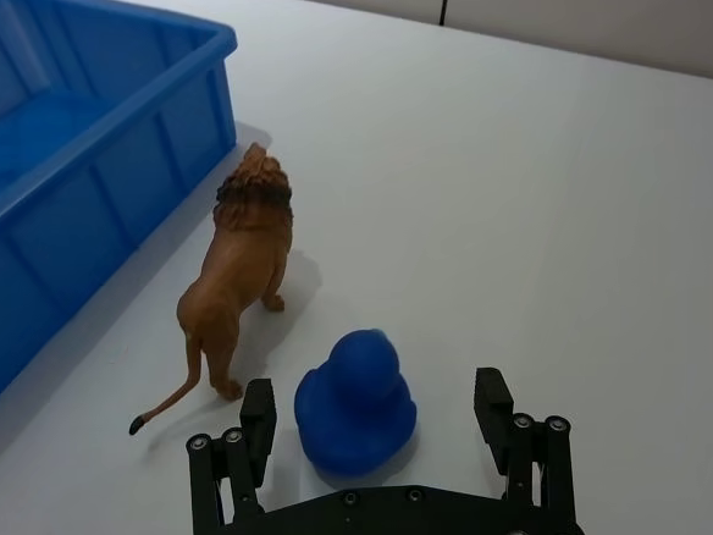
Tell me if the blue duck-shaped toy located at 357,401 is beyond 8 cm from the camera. Yep.
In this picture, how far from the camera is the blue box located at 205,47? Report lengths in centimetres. 25.6 cm.
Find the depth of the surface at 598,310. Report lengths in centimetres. 23.7 cm.
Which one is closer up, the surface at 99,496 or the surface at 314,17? The surface at 99,496.
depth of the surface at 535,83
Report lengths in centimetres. 38.3 cm.
